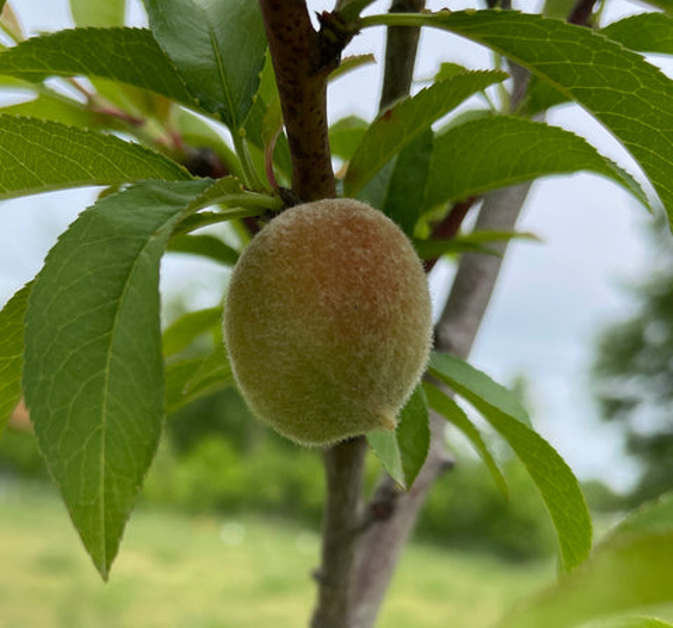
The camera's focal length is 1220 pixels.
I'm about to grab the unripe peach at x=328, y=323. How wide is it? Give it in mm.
About 36 mm.
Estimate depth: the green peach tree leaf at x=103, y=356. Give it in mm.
Approximately 192 mm.
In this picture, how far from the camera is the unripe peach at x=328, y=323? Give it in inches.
Roughly 8.3 in from the viewpoint.
